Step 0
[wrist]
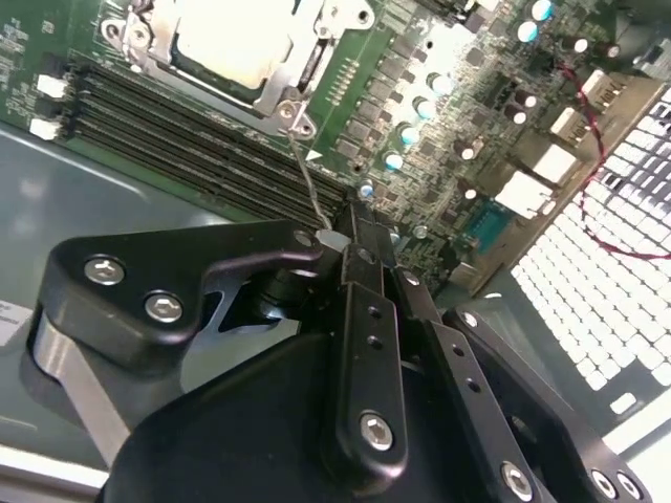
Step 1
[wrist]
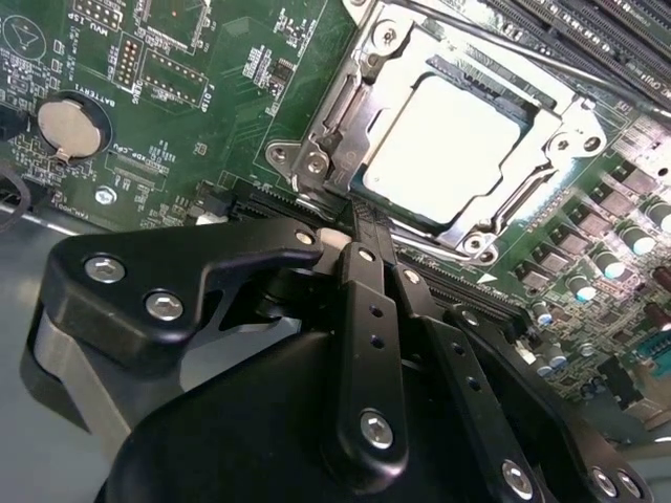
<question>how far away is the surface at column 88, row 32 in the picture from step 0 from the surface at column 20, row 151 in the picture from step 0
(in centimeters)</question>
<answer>6.3</answer>
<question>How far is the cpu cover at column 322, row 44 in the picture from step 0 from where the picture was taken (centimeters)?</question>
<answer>18.1</answer>
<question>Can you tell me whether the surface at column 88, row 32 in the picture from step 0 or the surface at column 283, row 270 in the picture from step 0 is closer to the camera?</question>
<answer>surface at column 283, row 270 in the picture from step 0</answer>
